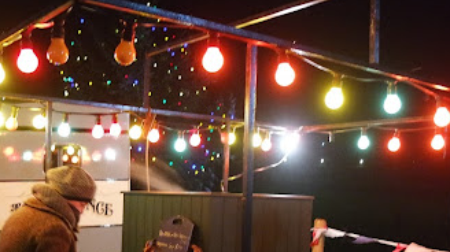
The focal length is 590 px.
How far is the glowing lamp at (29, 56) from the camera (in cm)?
359.3
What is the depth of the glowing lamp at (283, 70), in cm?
377.3
